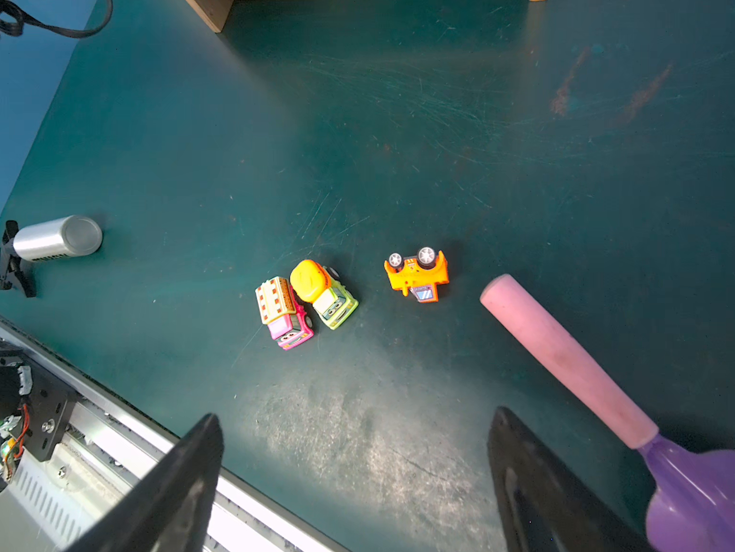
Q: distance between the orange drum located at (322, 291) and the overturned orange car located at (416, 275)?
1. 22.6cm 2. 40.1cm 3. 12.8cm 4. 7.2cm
4

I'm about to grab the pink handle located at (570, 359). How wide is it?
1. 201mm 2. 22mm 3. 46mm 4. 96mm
2

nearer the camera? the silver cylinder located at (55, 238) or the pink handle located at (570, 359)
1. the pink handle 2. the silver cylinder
1

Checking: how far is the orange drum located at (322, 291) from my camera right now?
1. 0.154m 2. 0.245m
2

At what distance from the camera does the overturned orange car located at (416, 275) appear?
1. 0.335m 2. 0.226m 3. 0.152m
2

